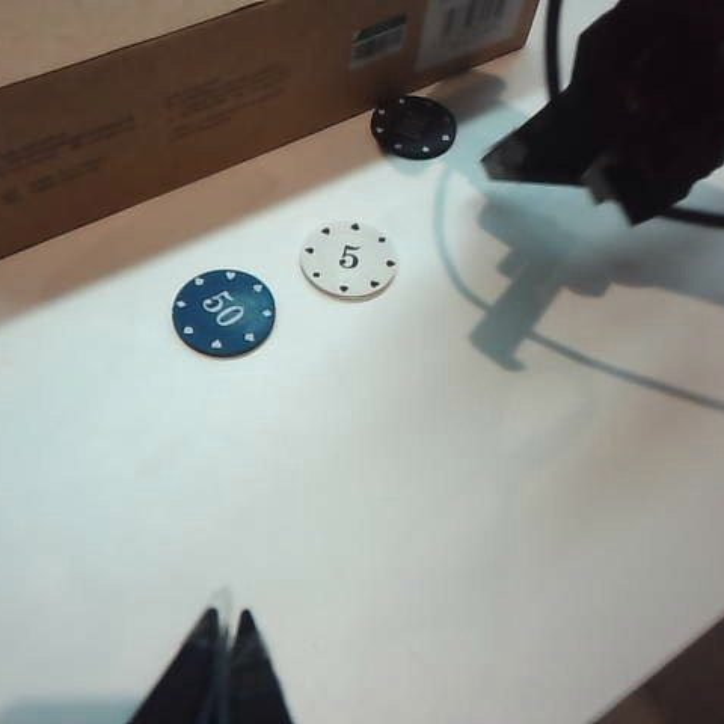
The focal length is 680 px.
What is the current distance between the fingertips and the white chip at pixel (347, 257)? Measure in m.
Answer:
around 0.194 m
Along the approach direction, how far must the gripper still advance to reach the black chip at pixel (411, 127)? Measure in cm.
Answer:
around 25.8 cm
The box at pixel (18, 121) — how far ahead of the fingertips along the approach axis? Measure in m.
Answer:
around 0.171 m
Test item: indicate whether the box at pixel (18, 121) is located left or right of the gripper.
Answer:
left
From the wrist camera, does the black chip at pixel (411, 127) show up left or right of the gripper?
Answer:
right
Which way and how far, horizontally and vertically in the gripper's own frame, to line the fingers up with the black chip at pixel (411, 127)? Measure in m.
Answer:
right: 0.060 m, up: 0.023 m
